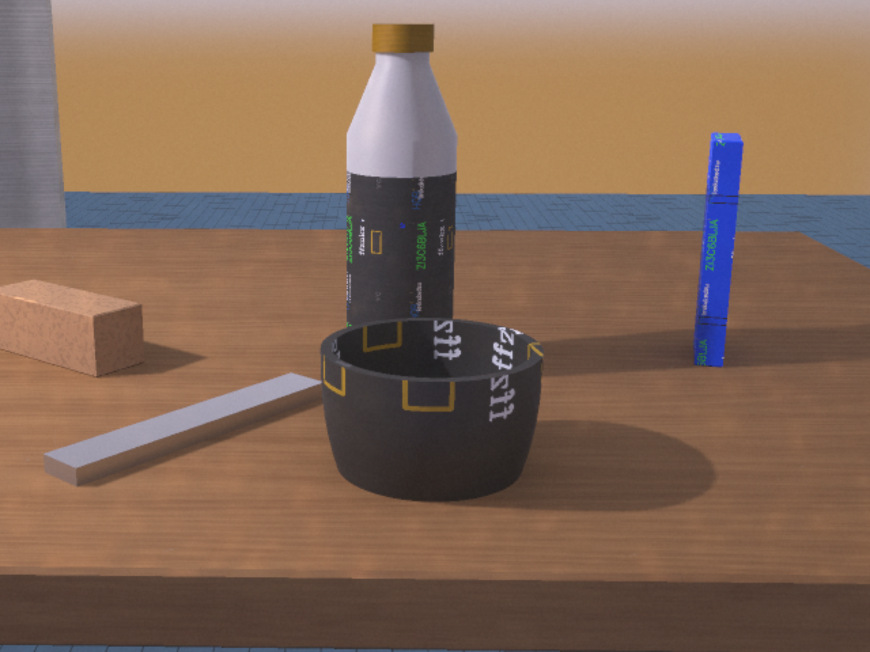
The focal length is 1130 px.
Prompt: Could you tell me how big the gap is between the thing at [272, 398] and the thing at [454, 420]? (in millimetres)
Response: 47

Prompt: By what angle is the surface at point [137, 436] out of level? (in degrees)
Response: 0

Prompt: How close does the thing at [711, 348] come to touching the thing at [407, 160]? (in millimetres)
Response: 129

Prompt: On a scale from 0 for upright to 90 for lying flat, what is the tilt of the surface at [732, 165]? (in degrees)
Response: 0

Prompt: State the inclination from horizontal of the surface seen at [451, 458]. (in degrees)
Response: 81

